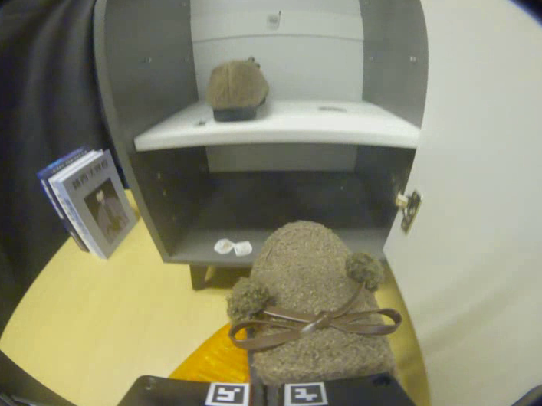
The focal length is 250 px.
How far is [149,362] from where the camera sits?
0.291 metres

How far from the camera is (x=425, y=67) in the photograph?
0.677ft

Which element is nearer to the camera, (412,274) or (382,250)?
(412,274)

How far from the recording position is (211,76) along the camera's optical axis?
0.247 meters

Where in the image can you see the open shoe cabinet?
(268,87)

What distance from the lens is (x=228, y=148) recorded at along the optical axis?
21.17 inches

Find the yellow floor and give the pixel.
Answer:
(107, 325)

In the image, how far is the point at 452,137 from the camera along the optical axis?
180 mm

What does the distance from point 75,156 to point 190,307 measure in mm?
462

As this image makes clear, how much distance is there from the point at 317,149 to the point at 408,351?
0.489 m

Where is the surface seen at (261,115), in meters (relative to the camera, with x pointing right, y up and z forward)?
(-0.011, 0.127, 0.299)

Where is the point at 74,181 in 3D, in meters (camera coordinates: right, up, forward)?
(-0.396, 0.060, 0.395)

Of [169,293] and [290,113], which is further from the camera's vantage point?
[169,293]

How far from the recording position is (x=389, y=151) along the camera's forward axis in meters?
0.347

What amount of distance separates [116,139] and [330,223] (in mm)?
342

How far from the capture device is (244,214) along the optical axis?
437 mm

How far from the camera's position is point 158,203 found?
0.320m

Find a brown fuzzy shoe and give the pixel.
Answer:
(307, 293)

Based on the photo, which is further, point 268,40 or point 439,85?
point 268,40

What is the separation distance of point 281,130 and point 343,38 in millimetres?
358
